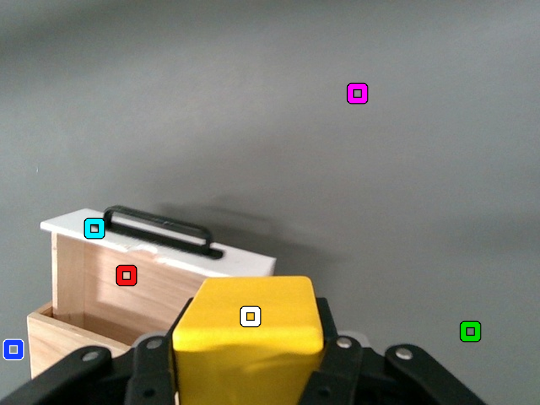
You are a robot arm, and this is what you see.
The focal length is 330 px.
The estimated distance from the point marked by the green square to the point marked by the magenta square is 422 mm.
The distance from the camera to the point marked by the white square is 112 mm.
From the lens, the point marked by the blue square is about 798 mm away.
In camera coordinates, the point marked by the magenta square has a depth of 469 mm.
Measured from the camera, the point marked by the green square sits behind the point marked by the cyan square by 80 mm.
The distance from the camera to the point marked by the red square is 500 mm.
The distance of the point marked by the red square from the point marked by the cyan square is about 96 mm.
